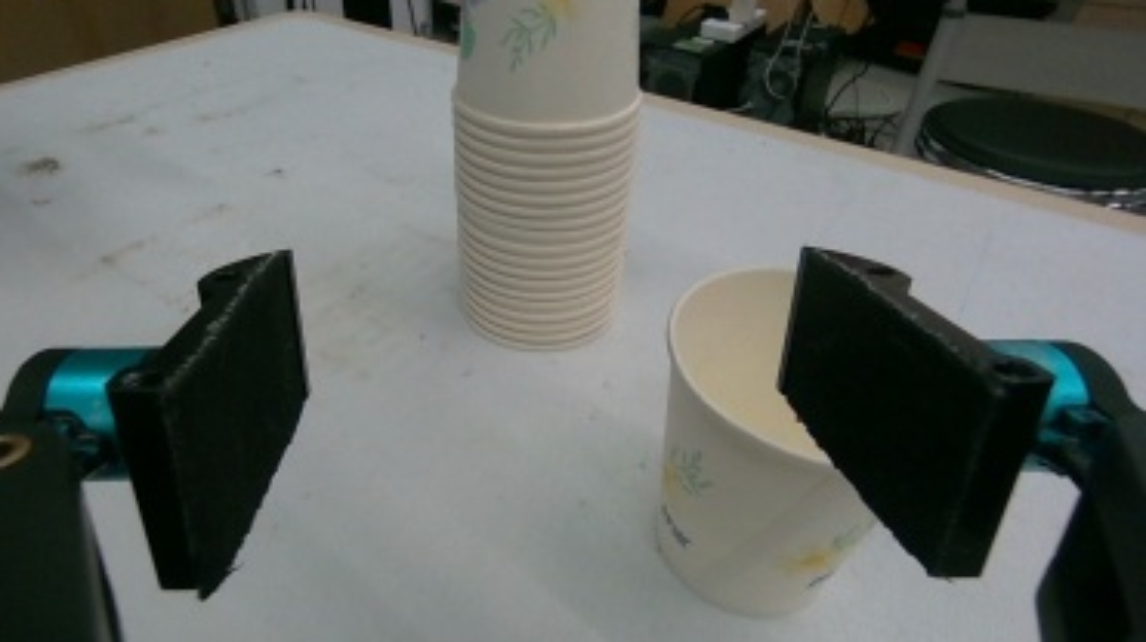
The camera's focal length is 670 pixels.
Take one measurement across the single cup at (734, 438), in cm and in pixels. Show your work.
True span ≈ 9.5 cm
Edge pixels: (686, 294), (793, 610)
Apparent span = √((793 - 686)² + (610 - 294)²) = 334 px
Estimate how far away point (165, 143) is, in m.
0.460
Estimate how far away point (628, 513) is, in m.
0.222
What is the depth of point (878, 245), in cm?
34.8
